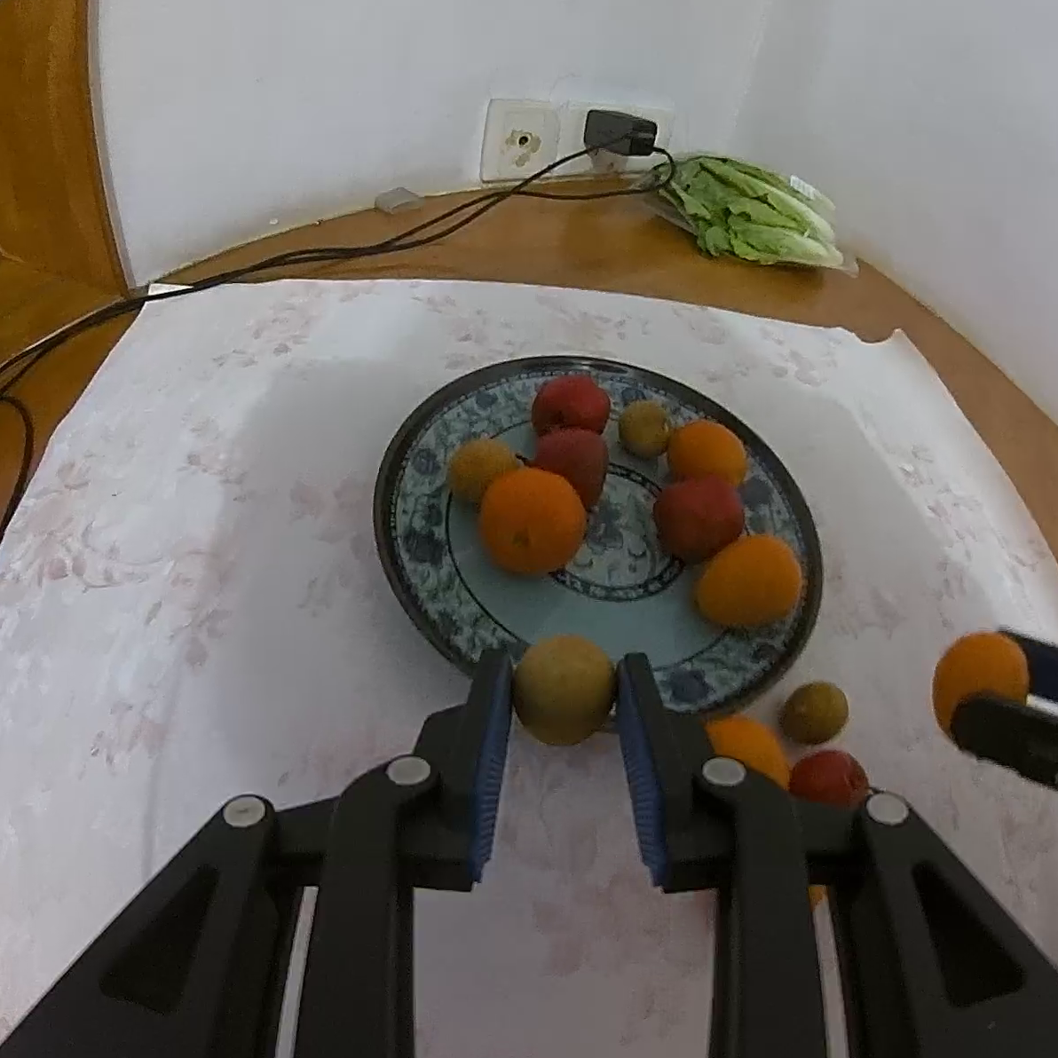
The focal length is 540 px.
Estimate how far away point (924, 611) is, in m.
0.221
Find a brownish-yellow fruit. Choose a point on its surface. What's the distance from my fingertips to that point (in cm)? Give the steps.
Where the fingertips would meet: pixel (555, 667), depth ≈ 13.1 cm
Brownish-yellow fruit: pixel (564, 690), depth ≈ 11.0 cm
Ahead = object depth - fingertip depth = 11.0 - 13.1 = -2.1 cm
Right of the fingertips ≈ 0.2 cm
Down from the fingertips ≈ 0.0 cm
Distance = √(ahead² + right² + down²) = √((-2.1)² + 0.2² + 0.0²) = 2.1 cm
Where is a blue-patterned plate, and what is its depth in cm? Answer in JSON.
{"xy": [422, 543], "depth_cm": 18.8}
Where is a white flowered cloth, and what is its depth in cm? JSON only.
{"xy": [226, 543], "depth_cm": 18.2}
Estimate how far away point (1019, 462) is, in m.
0.352
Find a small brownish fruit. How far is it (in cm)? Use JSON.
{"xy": [814, 712], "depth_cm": 16.2}
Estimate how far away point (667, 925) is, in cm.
13.0
